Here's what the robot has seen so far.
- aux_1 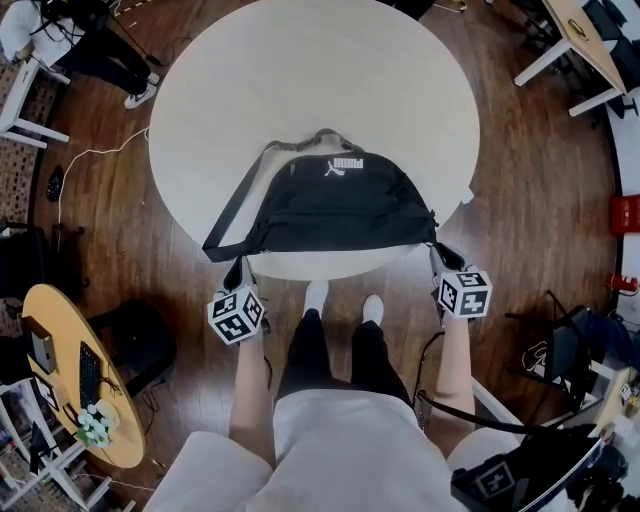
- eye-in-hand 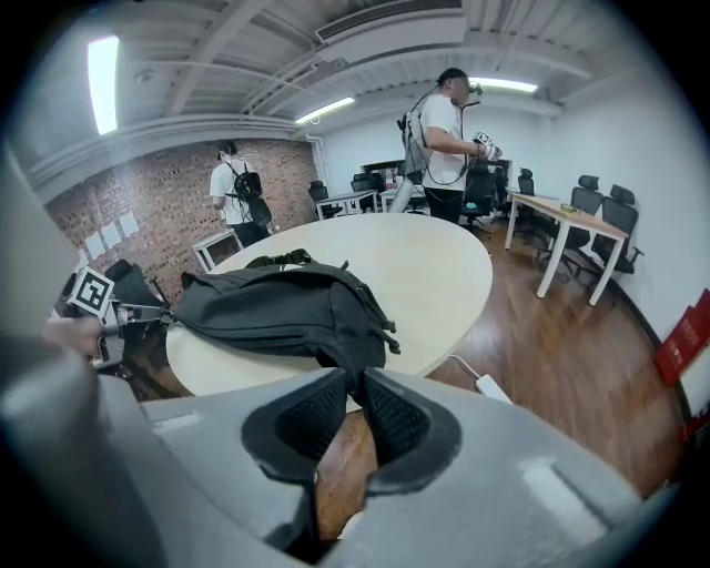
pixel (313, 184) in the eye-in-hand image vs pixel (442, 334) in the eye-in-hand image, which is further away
Pixel (313, 184) in the eye-in-hand image.

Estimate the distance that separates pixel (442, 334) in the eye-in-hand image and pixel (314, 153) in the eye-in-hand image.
5.64 m.

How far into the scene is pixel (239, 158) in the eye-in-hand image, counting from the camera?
2.34 m.

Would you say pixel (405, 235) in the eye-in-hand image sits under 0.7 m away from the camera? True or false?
True.

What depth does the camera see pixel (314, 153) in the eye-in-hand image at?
4.02 m.

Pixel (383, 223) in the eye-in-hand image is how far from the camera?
0.68 m.

